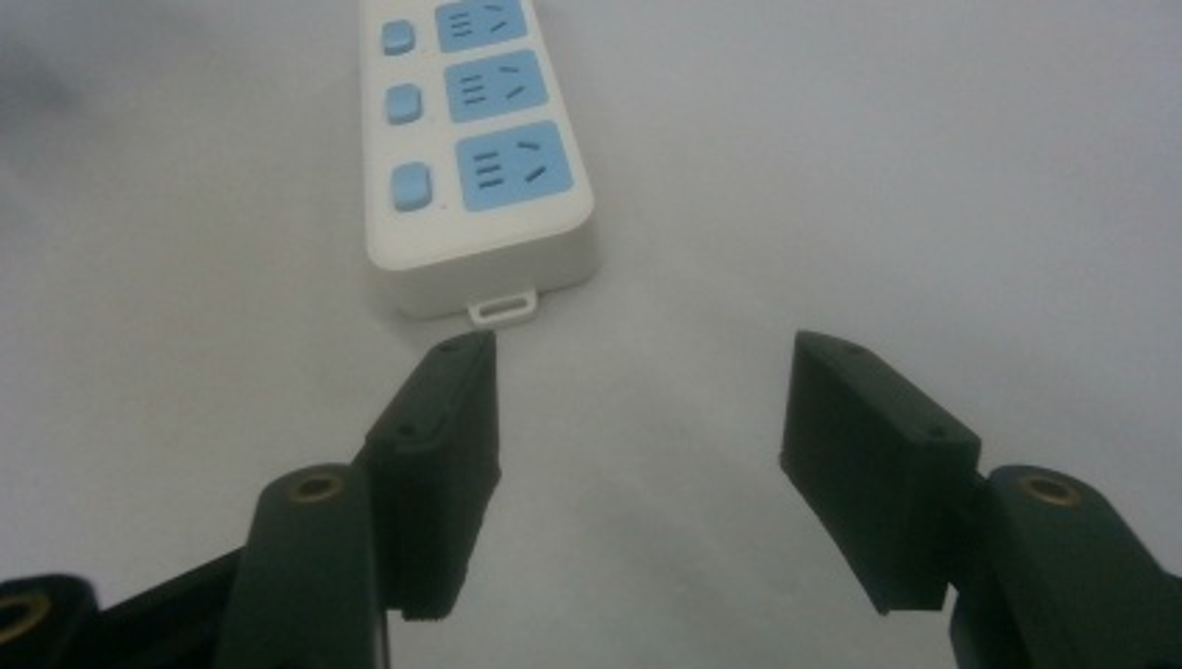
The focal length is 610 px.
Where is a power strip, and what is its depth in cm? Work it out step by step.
Position in the image: (478, 188)
Endpoints: (367, 166), (581, 159)
Apparent size = sqrt((581 - 367)**2 + (166 - 159)**2) = 214 px
Real size ~ 7.2 cm
Distance from the camera = focal length * real size / apparent size = 610 * 7.2 / 214 = 20.5 cm
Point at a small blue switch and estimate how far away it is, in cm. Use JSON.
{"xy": [411, 174], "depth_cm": 19.4}
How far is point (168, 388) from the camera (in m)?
0.196
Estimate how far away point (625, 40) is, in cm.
27.4
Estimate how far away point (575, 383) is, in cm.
18.6
